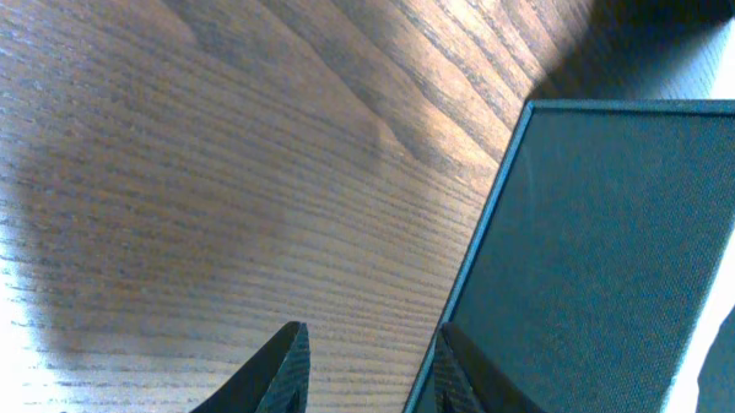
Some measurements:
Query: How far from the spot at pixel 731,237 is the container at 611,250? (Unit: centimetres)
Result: My estimate is 3.2 cm.
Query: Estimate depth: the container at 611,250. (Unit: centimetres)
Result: I'd say 13.6 cm.
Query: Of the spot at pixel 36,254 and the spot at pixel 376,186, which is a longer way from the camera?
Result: The spot at pixel 376,186, it's more distant.
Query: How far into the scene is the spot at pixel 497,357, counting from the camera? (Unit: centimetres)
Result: Around 15.7 cm.
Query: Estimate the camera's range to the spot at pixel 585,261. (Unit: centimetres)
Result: Its depth is about 14.2 cm.
